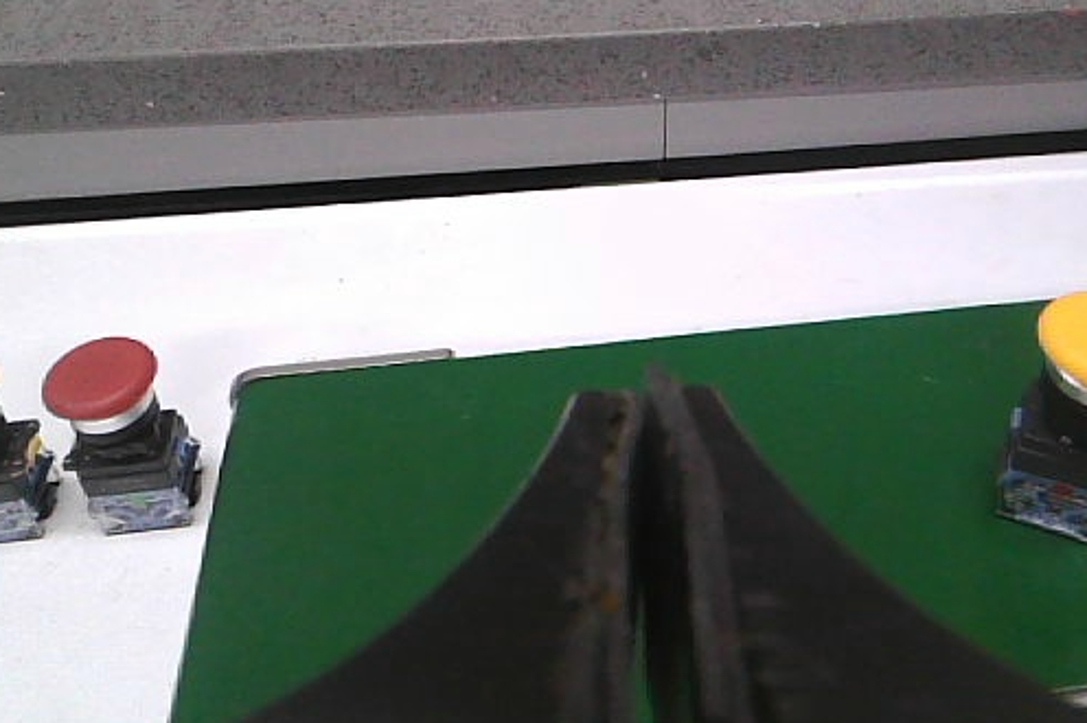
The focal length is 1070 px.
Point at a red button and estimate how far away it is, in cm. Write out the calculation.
Position in the image: (101, 380)
Edge pixels: (44, 379), (152, 379)
Size in pixels = 152 - 44 = 108 px
Physical size ≈ 3.8 cm
Depth = focal length · physical size / size in pixels = 1070 · 3.8 / 108 = 37.6 cm
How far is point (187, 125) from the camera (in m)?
0.545
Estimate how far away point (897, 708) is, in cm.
6.0
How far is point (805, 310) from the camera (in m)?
0.516
